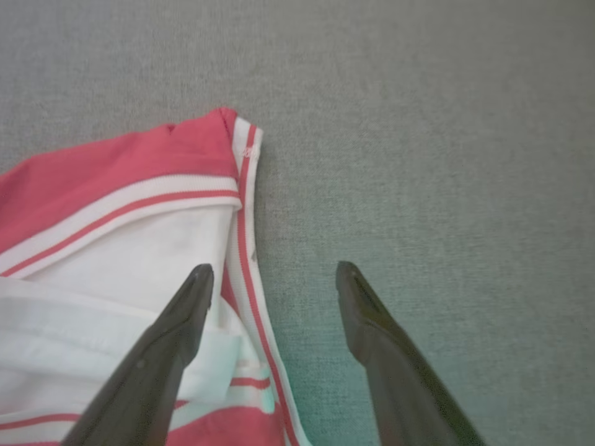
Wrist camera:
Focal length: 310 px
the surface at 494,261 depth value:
17 centimetres
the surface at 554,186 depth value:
18 centimetres
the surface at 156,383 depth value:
6 centimetres
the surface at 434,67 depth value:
21 centimetres
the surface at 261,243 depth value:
16 centimetres
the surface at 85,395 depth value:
11 centimetres
